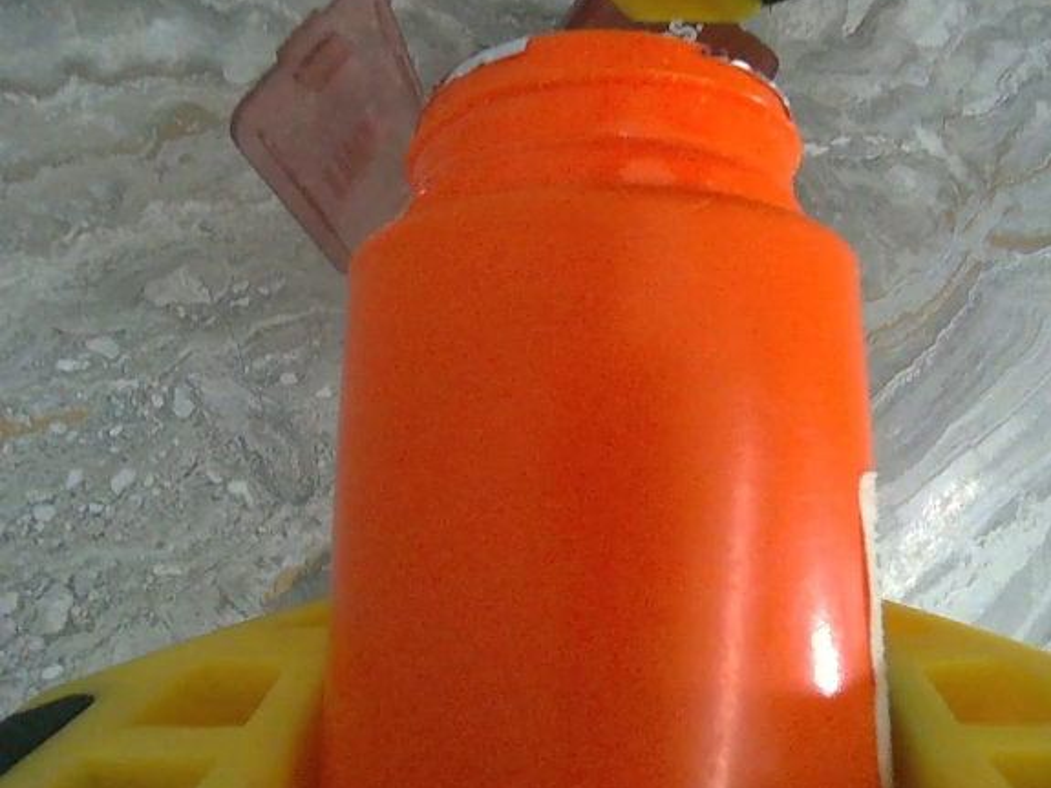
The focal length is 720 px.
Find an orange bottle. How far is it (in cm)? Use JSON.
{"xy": [604, 591], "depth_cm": 5.4}
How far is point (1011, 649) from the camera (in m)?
0.07
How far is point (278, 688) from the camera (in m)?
0.06
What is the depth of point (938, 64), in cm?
17.7
